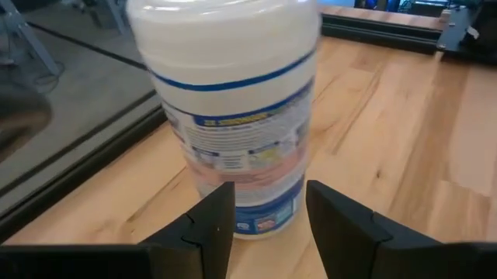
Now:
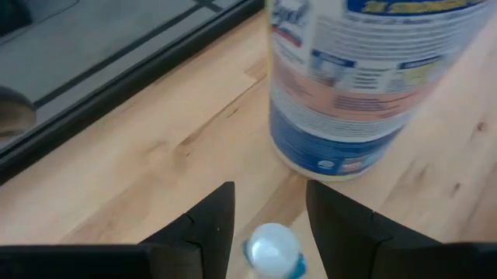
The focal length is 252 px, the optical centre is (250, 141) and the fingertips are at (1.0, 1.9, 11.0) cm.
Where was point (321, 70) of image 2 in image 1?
[202, 158]
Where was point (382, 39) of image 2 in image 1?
[226, 139]
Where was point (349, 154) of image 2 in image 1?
[256, 215]
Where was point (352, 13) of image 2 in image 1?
[200, 126]
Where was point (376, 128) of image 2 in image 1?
[262, 193]
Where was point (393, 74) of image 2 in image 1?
[248, 157]
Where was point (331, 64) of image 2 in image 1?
[205, 155]
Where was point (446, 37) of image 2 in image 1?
[269, 133]
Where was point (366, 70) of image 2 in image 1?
[228, 157]
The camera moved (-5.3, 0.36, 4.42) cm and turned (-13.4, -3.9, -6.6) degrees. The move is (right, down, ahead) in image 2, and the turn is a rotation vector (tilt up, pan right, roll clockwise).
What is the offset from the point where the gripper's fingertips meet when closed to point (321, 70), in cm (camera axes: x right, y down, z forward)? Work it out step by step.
Same point in image 1: (202, 158)
Lens distortion: small
Without the rotation = (202, 158) rotated by (13.4, 3.9, 6.6) degrees = (221, 94)
Parallax in x = 221 - 321 = -100 px
Pixels from centre = 221 - 250 = -29 px
Depth = (focal length · move right - pixels from centre · move ahead) / parallax = (252 · (-5.3) - (-29) · 4.42) / (-100) = (-1335.6 - (-128.18)) / (-100) = -1207.42 / (-100) = 12.1 cm
Right of the camera = (x - centre x) · depth / focal length = (321 - 250) · 12.1 / 252 = 3.4 cm
Down from the camera = (y - centre y) · depth / focal length = (70 - 141) · 12.1 / 252 = -3.4 cm
Offset = (right, down, depth) - fingertips = (3.4, -3.4, 12.1) - (1.0, 1.9, 11.0) = (2.4, -5.3, 1.1) cm
Between the fingers? no
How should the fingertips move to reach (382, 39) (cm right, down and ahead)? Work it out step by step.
Same point in image 1: (226, 139)
Lens distortion: small
Without the rotation = (226, 139) rotated by (13.4, 3.9, 6.6) degrees = (247, 77)
Parallax in x = 247 - 382 = -135 px
Pixels from centre = 247 - 250 = -3 px
Depth = (focal length · move right - pixels from centre · move ahead) / parallax = (252 · (-5.3) - (-3) · 4.42) / (-135) = (-1335.6 - (-13.26)) / (-135) = -1322.34 / (-135) = 9.8 cm
Right of the camera = (x - centre x) · depth / focal length = (382 - 250) · 9.8 / 252 = 5.1 cm
Down from the camera = (y - centre y) · depth / focal length = (39 - 141) · 9.8 / 252 = -4.0 cm
Offset = (right, down, depth) - fingertips = (5.1, -4.0, 9.8) - (1.0, 1.9, 11.0) = (4.1, -5.9, -1.2) cm
Between the fingers? no
